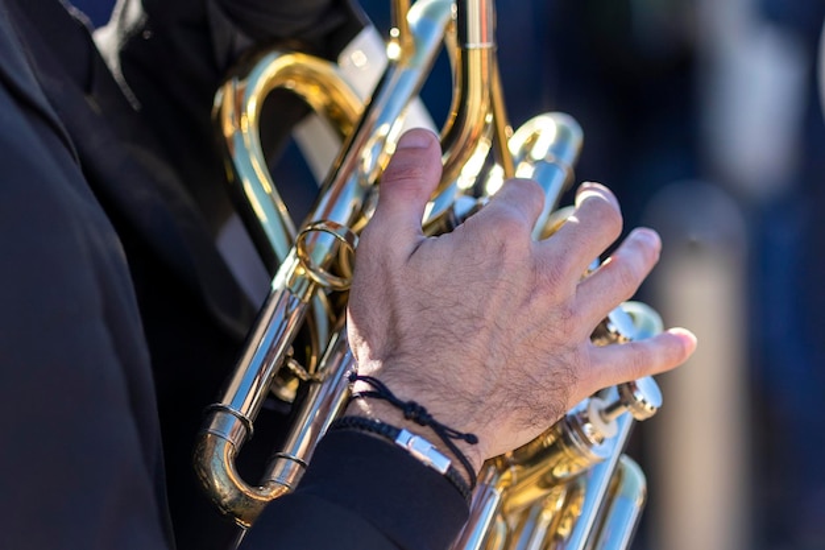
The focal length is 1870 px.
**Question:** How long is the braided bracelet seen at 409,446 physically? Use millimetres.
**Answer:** 57 mm.

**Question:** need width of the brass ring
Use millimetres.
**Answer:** 25 mm.

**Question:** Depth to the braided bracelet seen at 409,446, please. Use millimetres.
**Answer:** 723 mm.

